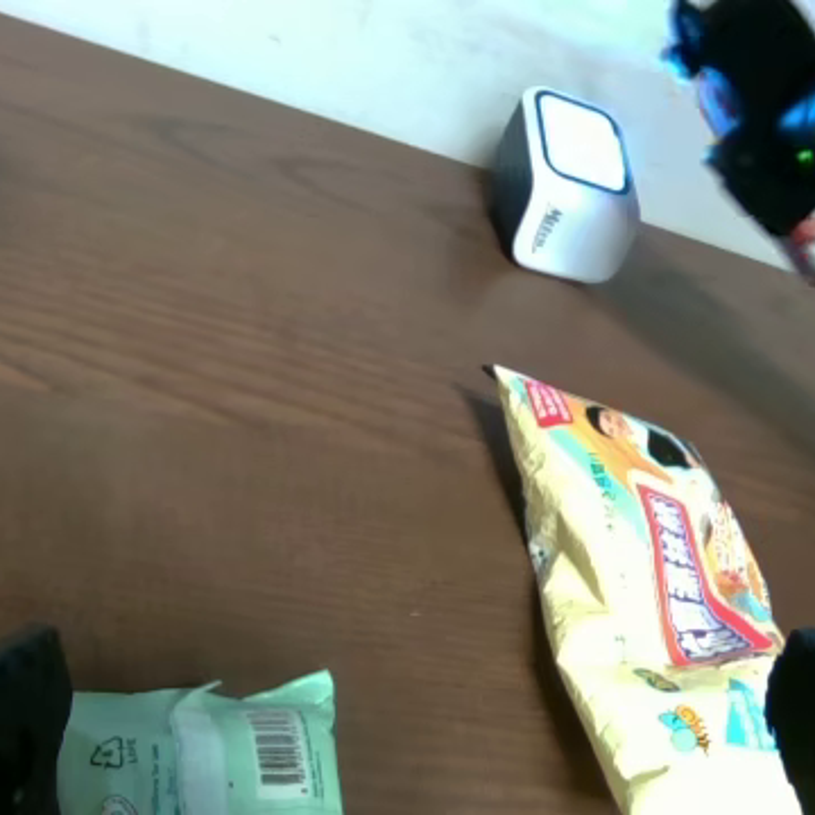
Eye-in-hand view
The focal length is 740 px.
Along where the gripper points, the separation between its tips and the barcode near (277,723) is 7.7 centimeters.
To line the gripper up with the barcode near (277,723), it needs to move 3.8 centimeters to the left.
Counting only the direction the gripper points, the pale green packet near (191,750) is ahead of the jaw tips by 6.1 centimeters.
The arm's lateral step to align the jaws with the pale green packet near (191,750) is 5.8 centimeters to the left.
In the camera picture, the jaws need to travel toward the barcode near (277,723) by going down.
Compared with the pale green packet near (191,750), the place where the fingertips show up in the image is higher.
